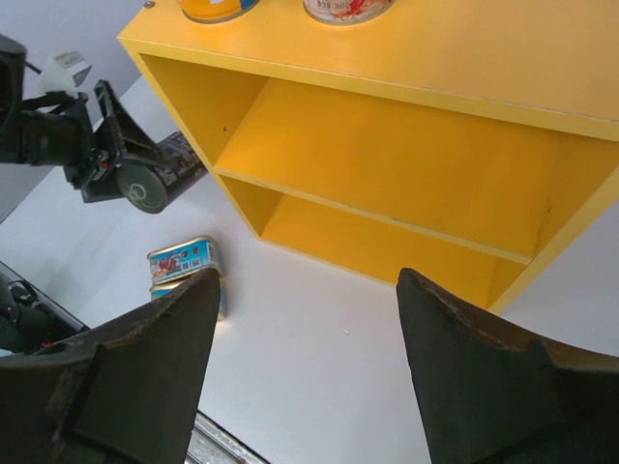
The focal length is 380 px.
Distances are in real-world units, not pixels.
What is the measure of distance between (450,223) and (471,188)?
41mm

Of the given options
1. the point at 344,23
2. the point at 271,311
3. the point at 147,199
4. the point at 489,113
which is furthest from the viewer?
the point at 271,311

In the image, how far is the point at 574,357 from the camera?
0.219 feet

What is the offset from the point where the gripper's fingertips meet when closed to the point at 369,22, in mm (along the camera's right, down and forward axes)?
(38, -147, 85)

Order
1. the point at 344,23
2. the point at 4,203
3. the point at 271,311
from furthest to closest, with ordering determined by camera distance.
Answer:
the point at 4,203 > the point at 271,311 > the point at 344,23

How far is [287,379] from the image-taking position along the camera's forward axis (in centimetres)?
48.1

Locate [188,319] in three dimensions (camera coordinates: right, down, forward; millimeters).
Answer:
(-36, 25, 108)

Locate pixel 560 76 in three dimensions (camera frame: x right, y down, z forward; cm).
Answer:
(12.6, -7.9, 19.0)

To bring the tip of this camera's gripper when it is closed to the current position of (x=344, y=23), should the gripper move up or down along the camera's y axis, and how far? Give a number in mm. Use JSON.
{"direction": "up", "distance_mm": 148}

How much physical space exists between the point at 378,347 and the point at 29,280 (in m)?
0.58

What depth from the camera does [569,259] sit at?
1.609 feet

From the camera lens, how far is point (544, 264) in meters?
0.30

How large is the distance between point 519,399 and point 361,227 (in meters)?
0.49

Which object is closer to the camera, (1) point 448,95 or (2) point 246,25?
(1) point 448,95

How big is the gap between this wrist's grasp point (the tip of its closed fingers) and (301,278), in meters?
0.40

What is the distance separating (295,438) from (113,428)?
1.431 ft

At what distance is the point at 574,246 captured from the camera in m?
0.50

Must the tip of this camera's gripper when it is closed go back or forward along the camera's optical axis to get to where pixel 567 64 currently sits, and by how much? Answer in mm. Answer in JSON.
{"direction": "forward", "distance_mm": 43}

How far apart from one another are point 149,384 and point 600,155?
266 millimetres

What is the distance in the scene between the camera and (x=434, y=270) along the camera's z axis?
50.3cm

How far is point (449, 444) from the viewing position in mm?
95

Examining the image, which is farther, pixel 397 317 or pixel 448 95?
pixel 397 317

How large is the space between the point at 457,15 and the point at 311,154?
199 mm

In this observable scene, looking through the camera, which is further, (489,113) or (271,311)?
(271,311)

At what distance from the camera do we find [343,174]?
376mm

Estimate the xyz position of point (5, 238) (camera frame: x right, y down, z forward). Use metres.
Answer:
(-0.553, 0.012, 0.672)

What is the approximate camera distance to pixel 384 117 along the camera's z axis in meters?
0.40
